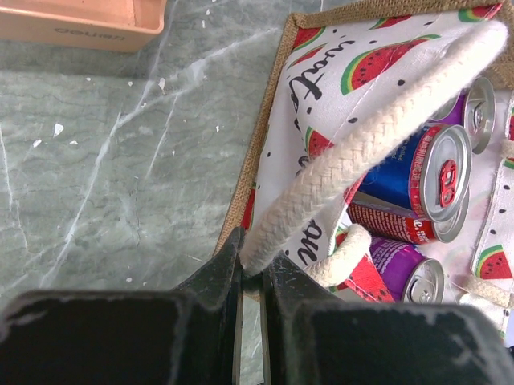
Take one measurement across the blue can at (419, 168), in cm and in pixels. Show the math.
True size: about 4.5 cm
Opposite edges: (407, 209), (433, 123)
Size in pixels = sqrt((433 - 407)^2 + (209 - 123)^2) = 90 px
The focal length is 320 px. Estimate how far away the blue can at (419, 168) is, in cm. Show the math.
Depth = focal length * true size / size in pixels = 320 * 4.5 / 90 = 16.0 cm
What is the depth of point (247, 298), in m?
0.267
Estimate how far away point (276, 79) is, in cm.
25.1
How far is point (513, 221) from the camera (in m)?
0.233
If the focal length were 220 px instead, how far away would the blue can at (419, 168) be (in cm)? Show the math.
Depth = focal length * true size / size in pixels = 220 * 4.5 / 90 = 11.0 cm
